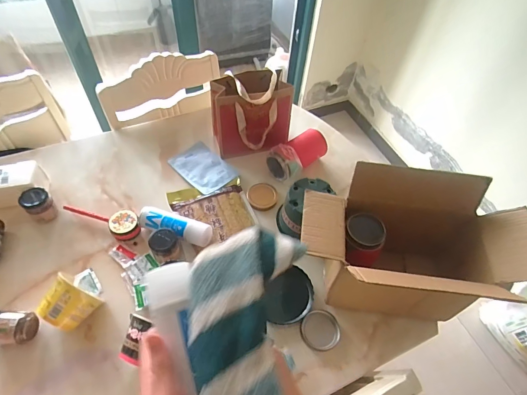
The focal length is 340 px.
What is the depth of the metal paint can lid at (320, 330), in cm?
69.2
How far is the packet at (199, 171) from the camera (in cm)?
91.6
